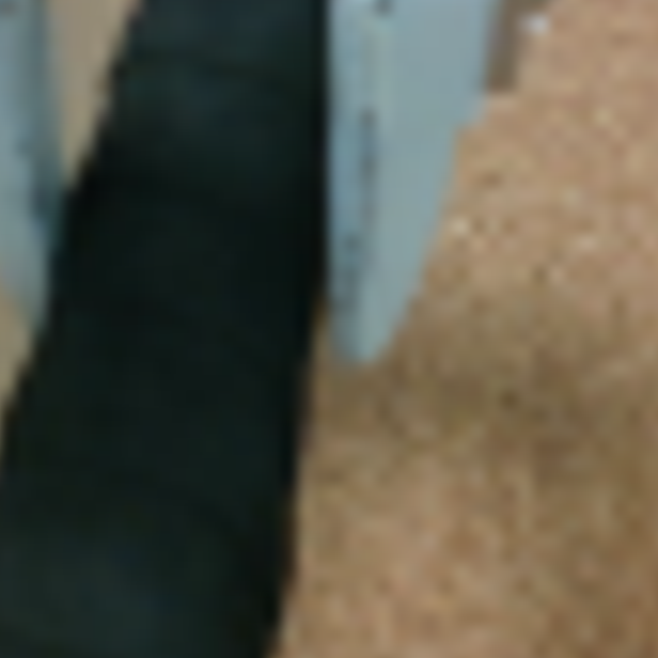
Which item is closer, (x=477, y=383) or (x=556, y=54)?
(x=477, y=383)

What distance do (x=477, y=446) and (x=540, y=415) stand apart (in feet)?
0.048

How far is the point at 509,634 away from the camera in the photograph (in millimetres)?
311

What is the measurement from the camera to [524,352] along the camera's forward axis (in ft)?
1.154

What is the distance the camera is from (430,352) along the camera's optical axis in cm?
35.6

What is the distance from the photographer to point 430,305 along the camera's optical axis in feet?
1.195

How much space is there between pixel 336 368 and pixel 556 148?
0.079 m

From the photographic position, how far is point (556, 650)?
0.308 meters

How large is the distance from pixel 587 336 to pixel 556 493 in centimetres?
4.0

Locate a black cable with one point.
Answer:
(164, 383)

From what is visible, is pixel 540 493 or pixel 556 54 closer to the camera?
pixel 540 493

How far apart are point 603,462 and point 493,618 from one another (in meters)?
0.041

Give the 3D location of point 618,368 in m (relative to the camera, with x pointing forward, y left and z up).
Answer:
(0.345, -0.060, -0.008)

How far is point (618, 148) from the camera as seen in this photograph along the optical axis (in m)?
0.385

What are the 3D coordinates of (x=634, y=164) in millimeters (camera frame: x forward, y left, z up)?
(381, -70, 38)

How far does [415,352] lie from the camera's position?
357 millimetres

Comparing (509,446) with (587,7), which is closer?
(509,446)

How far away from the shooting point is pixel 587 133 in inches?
15.32
